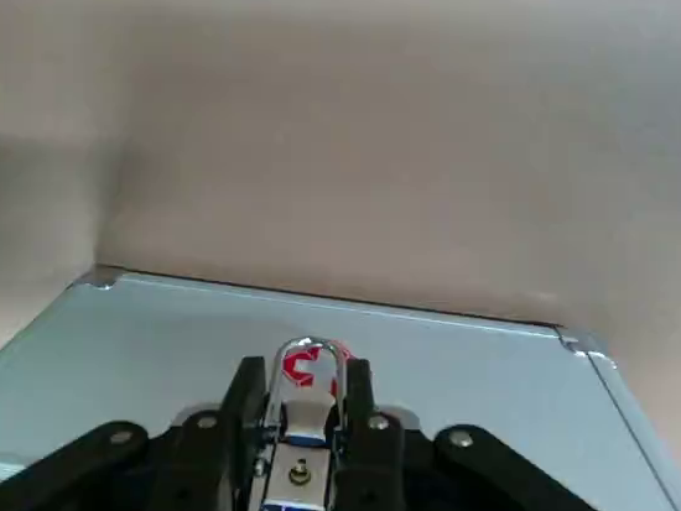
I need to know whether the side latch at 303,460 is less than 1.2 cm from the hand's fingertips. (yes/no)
no
